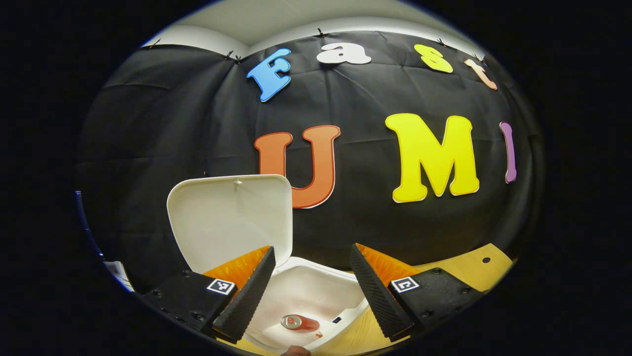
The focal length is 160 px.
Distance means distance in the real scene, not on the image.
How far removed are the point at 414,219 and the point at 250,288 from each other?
0.522 metres

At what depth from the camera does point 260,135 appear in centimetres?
55.0

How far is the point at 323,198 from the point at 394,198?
0.752 ft

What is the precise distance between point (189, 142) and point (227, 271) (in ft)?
2.321

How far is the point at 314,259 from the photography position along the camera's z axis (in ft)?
1.741

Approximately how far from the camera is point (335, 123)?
499 mm

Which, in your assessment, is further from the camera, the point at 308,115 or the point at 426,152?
the point at 308,115

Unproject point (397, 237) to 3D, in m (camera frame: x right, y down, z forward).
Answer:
(0.279, 0.218, 0.452)

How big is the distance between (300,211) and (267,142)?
0.299 m

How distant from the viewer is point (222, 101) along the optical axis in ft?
1.938

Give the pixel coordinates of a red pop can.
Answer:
[298, 323]

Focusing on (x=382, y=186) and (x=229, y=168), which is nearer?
(x=382, y=186)

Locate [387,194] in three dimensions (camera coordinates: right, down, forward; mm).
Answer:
(227, 47, 460)

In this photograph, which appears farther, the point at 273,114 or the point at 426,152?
the point at 273,114

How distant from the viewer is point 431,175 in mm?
415

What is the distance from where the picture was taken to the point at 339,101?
0.499 metres

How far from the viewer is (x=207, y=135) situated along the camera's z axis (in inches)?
23.03

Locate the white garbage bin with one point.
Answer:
(341, 277)

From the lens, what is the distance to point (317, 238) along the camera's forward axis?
0.508 m
